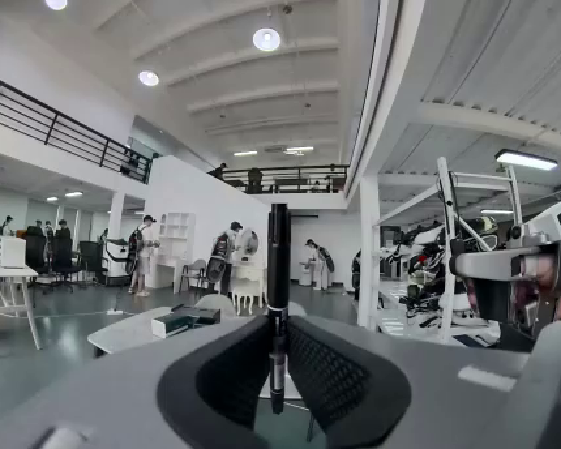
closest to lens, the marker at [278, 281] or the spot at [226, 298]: the marker at [278, 281]
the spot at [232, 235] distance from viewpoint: 3.67 m
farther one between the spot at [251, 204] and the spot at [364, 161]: the spot at [251, 204]
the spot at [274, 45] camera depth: 2.98 m
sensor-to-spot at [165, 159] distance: 5.18 m
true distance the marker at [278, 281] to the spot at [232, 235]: 3.69 m
